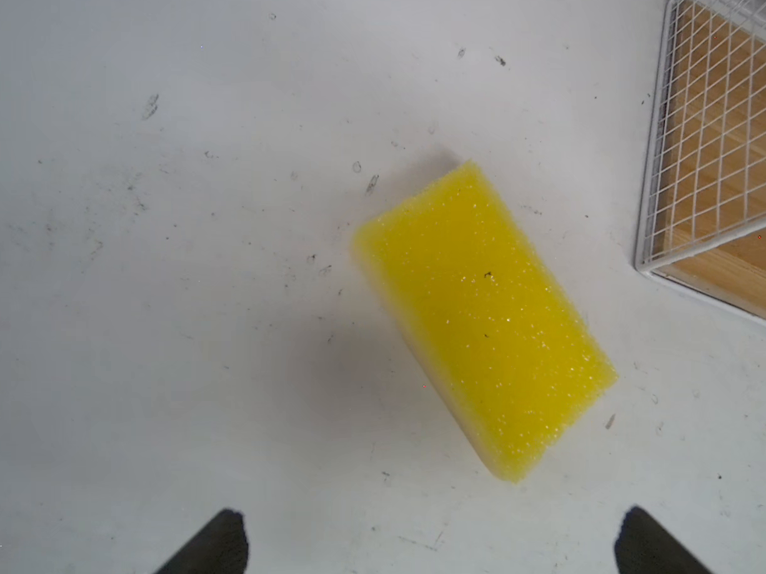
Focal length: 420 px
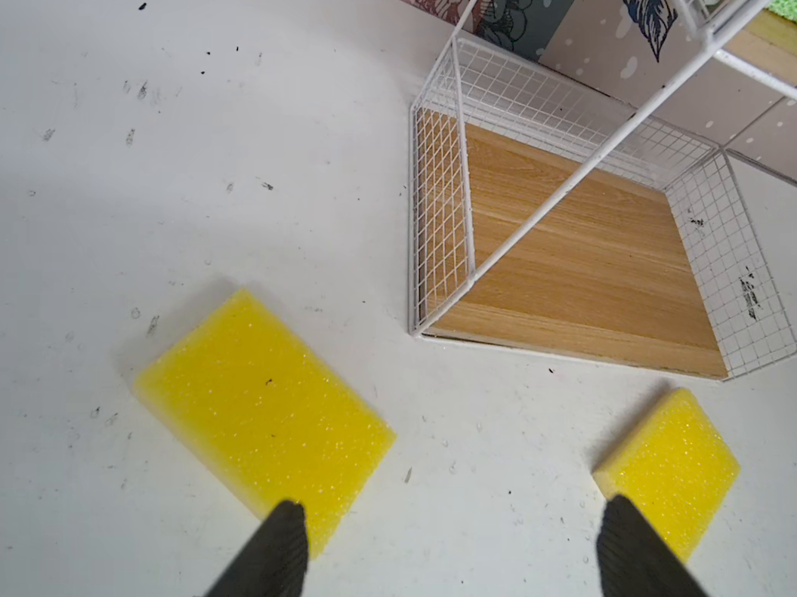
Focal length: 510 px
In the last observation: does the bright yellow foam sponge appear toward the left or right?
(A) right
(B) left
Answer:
(B)
